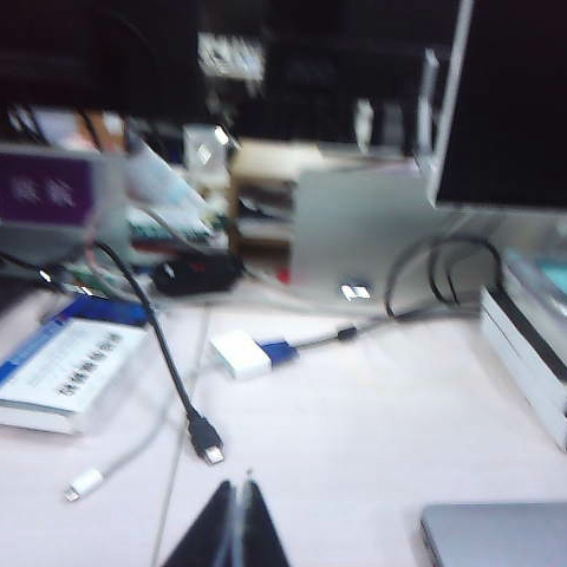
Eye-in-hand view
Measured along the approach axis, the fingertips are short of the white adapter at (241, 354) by 362 millimeters.
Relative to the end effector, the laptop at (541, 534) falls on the right.
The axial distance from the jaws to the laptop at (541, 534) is 164 millimeters.
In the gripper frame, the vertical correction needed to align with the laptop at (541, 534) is 232 millimeters down.
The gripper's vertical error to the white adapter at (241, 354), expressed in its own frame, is 236 millimeters down.
